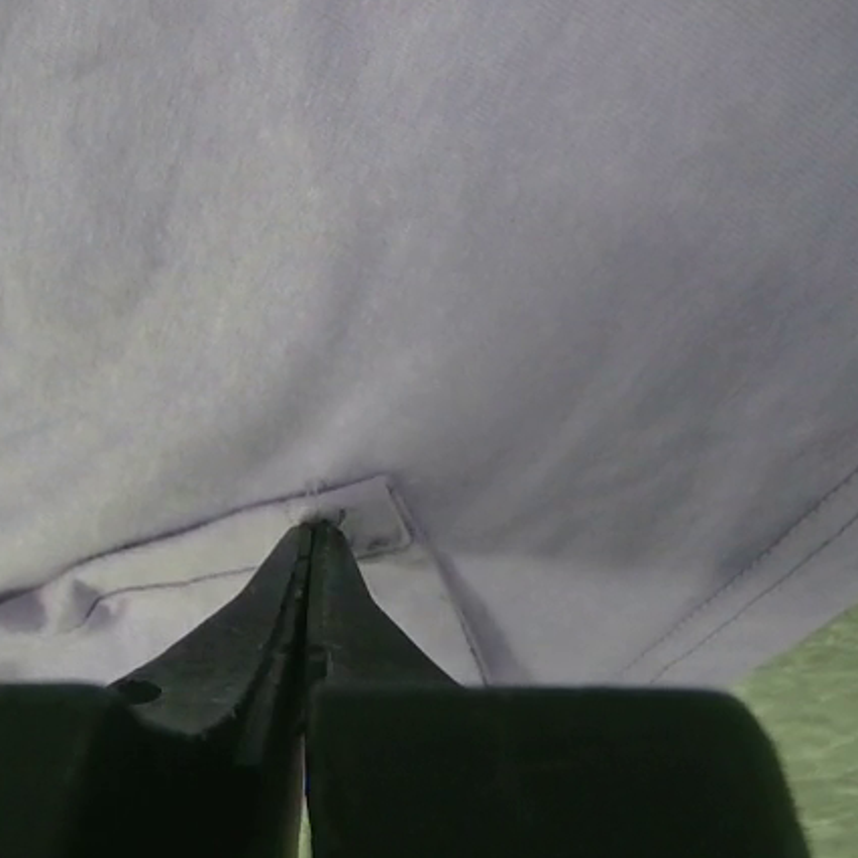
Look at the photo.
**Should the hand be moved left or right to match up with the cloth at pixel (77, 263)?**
The answer is left.

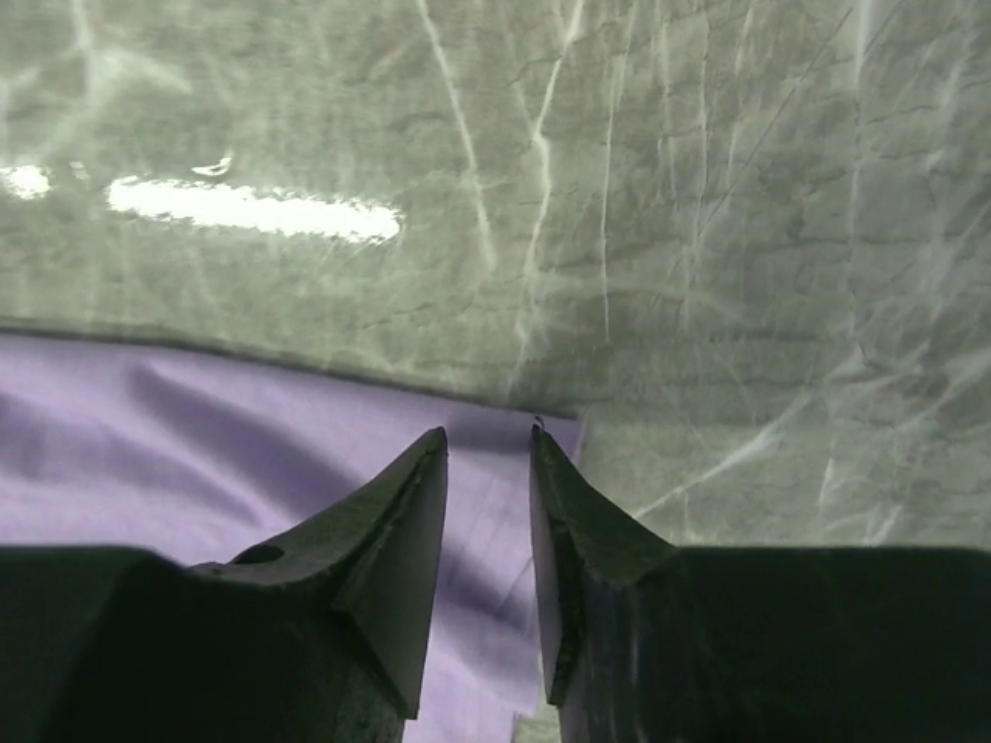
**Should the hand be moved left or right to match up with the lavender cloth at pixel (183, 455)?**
The answer is left.

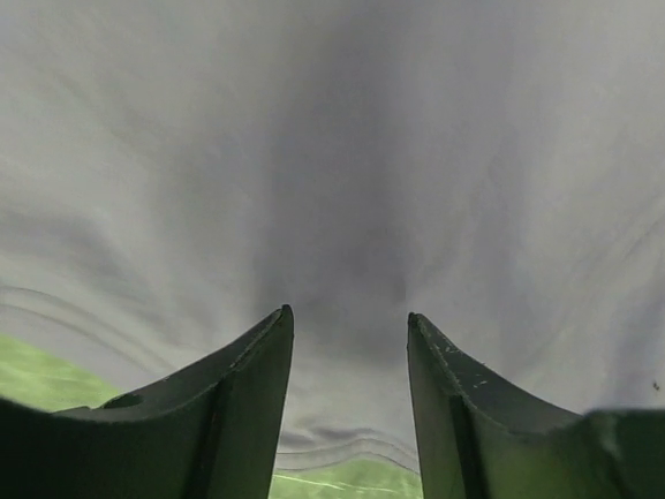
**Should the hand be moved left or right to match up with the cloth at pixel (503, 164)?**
The answer is right.

